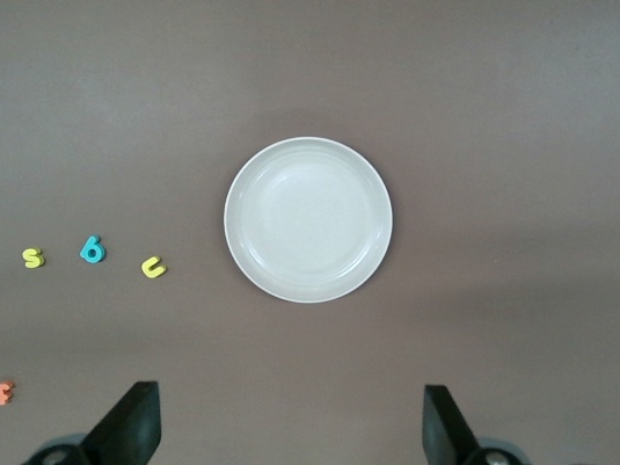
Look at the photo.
**At what distance from the camera does point (586, 74) appear, in mm? Roughly is fine. Digits only.**
509

**Say the depth of point (49, 153). (Unit: mm) Roughly is fine. Digits only.**
554

**How far away does point (28, 269) sit from the point where this was shot, in mm? Roughly is fine. Digits only.**
582

**From where this photo was taken, how far away is point (396, 139), in mm? Roughly is fine. Digits only.**
532

**Is point (548, 303) more distant from the camera than 300 millimetres? Reply YES or NO.**
YES

**I'd like the distance from the camera to point (15, 353). (Unit: mm) Roughly is fine. Digits only.**
604

**Is the separation between point (444, 368) and the camera under 1300 millimetres? Reply YES or NO.**
YES

**Point (49, 153) is how far from point (396, 139), in mm? Roughly is fine. Digits only.**
423

